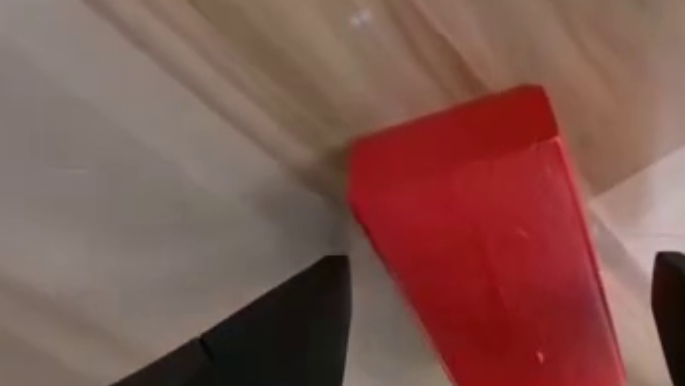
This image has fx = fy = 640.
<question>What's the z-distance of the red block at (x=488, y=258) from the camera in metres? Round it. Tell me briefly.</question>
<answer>I'd say 0.09 m.</answer>
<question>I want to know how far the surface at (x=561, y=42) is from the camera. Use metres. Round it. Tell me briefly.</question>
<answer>Estimated at 0.09 m.</answer>
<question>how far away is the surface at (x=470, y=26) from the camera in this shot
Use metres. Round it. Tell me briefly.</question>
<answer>0.09 m, roughly.</answer>
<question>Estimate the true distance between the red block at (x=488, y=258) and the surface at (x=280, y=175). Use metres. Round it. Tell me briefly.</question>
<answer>0.04 m or so.</answer>
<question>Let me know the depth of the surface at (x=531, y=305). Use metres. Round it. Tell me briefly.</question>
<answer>Depth: 0.10 m.</answer>
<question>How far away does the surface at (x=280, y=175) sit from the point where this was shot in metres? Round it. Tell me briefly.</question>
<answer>Its depth is about 0.10 m.</answer>
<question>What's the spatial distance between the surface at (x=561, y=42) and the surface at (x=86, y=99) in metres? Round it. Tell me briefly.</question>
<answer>About 0.07 m apart.</answer>
